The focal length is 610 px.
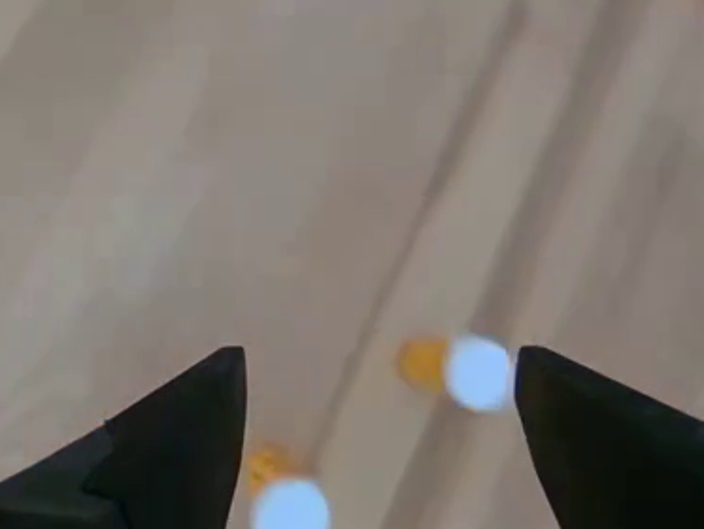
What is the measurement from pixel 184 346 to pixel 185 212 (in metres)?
0.057

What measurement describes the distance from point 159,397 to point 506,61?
0.277 m

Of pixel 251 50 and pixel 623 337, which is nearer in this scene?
pixel 251 50

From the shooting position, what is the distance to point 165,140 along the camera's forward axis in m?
0.259

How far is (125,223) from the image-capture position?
252 mm

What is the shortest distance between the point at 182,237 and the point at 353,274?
0.078 meters

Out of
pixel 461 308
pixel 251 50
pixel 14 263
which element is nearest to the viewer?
pixel 14 263

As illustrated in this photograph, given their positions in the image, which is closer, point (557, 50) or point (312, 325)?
point (312, 325)

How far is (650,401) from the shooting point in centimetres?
8.3

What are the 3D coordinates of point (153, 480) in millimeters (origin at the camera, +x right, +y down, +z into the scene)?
(-21, 23, 65)

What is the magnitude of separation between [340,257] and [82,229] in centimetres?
11.1

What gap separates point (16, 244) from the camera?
23.9cm

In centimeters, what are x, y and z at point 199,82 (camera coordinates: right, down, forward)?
(-6.7, -7.9, 26.4)

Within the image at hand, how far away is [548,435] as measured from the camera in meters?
0.094

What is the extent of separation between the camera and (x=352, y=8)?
0.944ft

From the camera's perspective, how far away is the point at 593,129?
323 millimetres

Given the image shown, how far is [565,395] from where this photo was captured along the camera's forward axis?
0.290 ft

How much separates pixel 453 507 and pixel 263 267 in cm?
14.4

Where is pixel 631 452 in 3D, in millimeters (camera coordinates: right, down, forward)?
(33, 22, 74)

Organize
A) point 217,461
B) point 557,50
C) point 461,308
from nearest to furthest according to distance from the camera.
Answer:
1. point 217,461
2. point 461,308
3. point 557,50

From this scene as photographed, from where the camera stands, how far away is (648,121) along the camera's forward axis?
0.334 m

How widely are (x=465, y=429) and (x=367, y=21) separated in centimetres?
19.8

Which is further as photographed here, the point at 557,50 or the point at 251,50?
the point at 557,50
